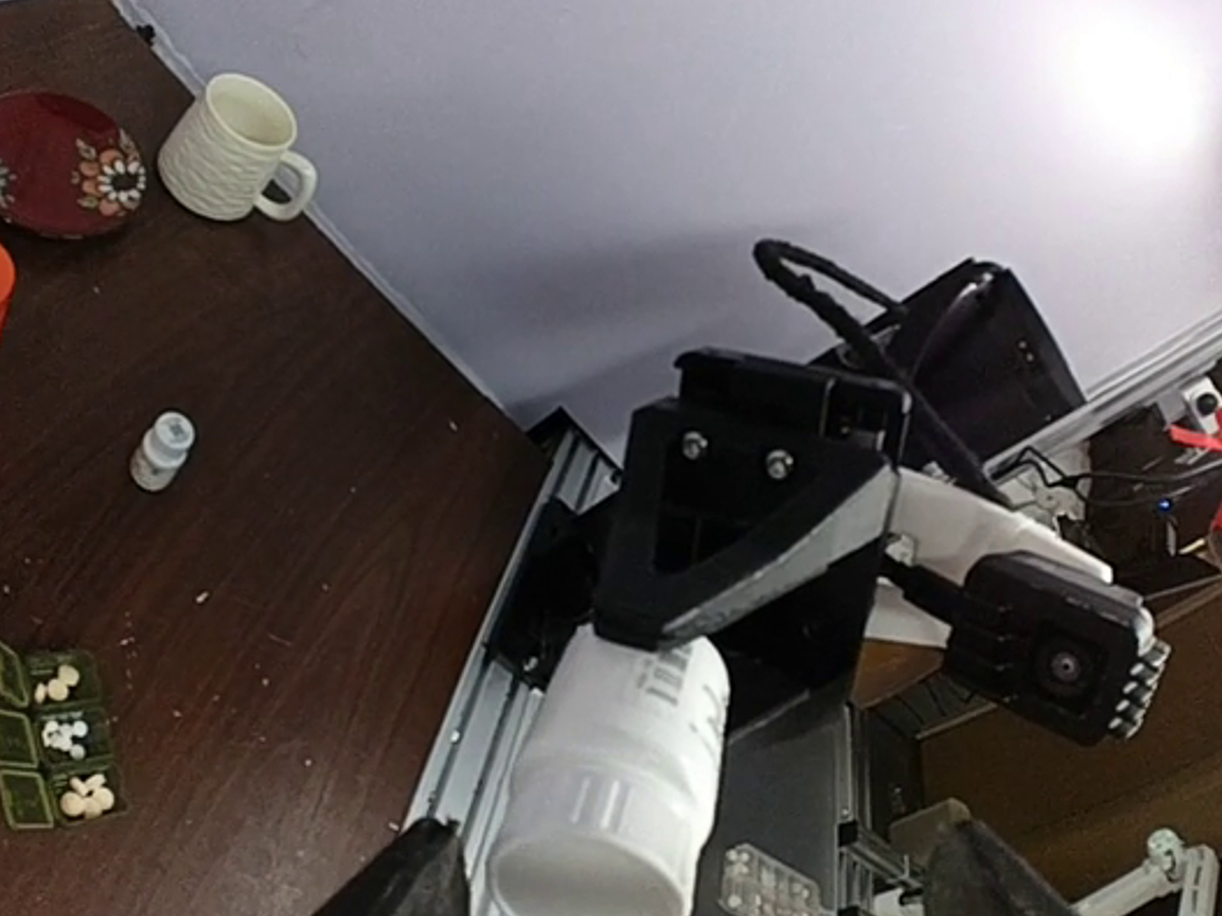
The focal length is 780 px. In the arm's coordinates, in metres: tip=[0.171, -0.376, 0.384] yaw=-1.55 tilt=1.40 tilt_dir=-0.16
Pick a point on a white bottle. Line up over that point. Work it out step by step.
White bottle: pixel (163, 451)
Going straight down, the gripper lands at: (671, 875)
Offset right in the image ≈ -0.110 m
Offset up in the image ≈ 0.263 m
Image right, in the arm's axes = (cos(yaw), sin(yaw)) = (cos(-1.55), sin(-1.55)) = (0.021, -1.000)
Image up, in the arm's axes = (-sin(yaw), cos(yaw)) = (1.000, 0.021)
Move = offset right * image right + offset up * image up = -0.110 * (0.021, -1.000) + 0.263 * (1.000, 0.021) = (0.261, 0.116) m
New position = tip + move = (0.171, -0.376) + (0.261, 0.116) = (0.432, -0.260) m
Length of the move = sqrt(0.261^2 + 0.116^2) = 0.286 m
Lined up before the move (within 0.02 m)? 0.286 >= 0.02, so no
